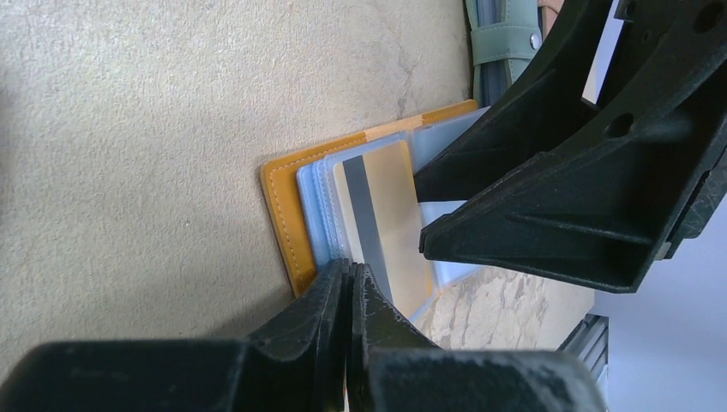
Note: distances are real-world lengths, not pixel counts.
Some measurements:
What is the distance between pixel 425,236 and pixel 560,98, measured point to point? 91 mm
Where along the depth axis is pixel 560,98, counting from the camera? 168 mm
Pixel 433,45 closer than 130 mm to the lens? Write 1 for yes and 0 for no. 0
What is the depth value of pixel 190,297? 118 mm
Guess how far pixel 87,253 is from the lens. 98 mm
